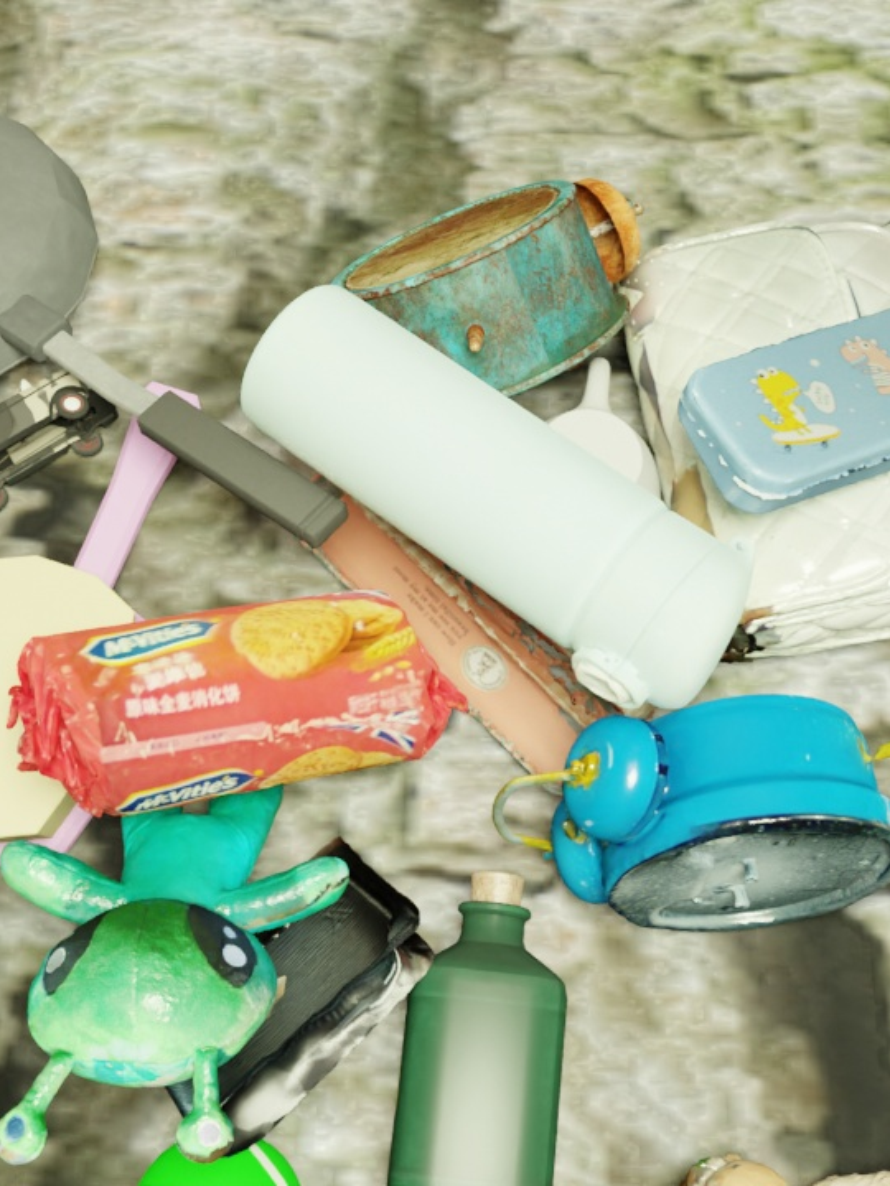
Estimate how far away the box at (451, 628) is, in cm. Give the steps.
Opposite edges: (343, 497), (582, 730)
Real size parallel to the image plane ≈ 14.4 cm
Size in pixels = sqrt((582 - 343)^2 + (730 - 497)^2) = 334 px
Focal length ≈ 1510 px
Depth = focal length * real size / size in pixels = 1510 * 14.4 / 334 = 65.1 cm
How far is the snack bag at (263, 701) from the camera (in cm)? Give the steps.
Opposite edges: (18, 765), (464, 695)
Real size parallel to the image plane ≈ 17.8 cm
Size in pixels = sqrt((464 - 18)^2 + (765 - 695)^2) = 451 px
Depth = focal length * real size / size in pixels = 1510 * 17.8 / 451 = 59.6 cm
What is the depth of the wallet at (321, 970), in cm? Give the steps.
Opposite edges: (410, 899), (221, 1108)
Real size parallel to the image plane ≈ 10.9 cm
Size in pixels = sqrt((410 - 221)^2 + (1108 - 899)^2) = 282 px
Depth = focal length * real size / size in pixels = 1510 * 10.9 / 282 = 58.4 cm
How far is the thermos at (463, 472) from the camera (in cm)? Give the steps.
Opposite edges: (256, 346), (721, 659)
Real size parallel to the image plane ≈ 21.1 cm
Size in pixels = sqrt((721 - 256)^2 + (659 - 346)^2) = 561 px
Depth = focal length * real size / size in pixels = 1510 * 21.1 / 561 = 56.8 cm
